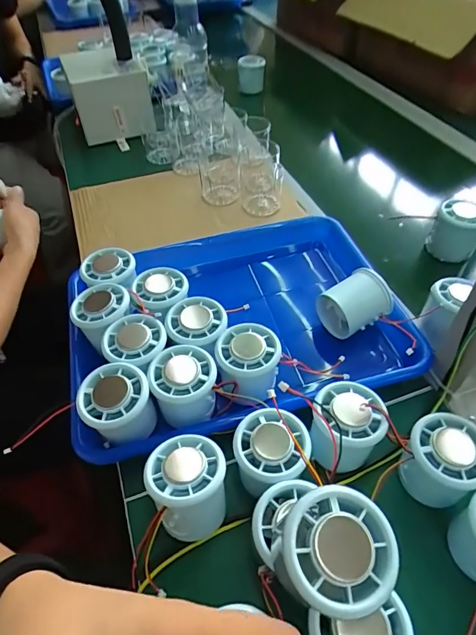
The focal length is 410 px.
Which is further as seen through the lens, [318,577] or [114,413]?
[114,413]

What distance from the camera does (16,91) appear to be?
1.072 meters

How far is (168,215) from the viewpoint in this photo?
73.9 cm

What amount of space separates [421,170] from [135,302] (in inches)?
48.61

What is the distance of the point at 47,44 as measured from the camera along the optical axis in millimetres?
1106

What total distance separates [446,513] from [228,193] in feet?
1.625

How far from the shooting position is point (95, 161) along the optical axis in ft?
2.643

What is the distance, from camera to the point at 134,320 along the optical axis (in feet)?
1.245

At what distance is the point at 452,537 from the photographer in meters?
0.309

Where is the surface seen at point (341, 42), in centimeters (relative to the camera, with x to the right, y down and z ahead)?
(25.3, -67.1, 100.4)

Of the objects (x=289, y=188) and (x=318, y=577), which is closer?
(x=318, y=577)

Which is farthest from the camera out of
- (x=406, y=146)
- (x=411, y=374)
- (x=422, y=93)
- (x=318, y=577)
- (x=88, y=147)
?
(x=406, y=146)

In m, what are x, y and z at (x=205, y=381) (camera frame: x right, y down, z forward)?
(-0.027, 0.053, 0.339)

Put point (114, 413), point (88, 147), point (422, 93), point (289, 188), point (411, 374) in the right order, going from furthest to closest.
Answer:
point (422, 93) > point (88, 147) > point (289, 188) > point (411, 374) > point (114, 413)

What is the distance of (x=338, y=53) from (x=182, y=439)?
1080 millimetres

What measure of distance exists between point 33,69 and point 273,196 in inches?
30.40

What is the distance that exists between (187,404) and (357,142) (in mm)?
1141

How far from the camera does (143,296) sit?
40.2 cm

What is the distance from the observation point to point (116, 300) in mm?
392

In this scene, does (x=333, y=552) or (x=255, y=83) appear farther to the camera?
(x=255, y=83)

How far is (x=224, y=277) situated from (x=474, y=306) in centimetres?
28.9

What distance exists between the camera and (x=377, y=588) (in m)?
0.199

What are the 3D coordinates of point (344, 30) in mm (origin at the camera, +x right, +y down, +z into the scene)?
(249, -668, 961)
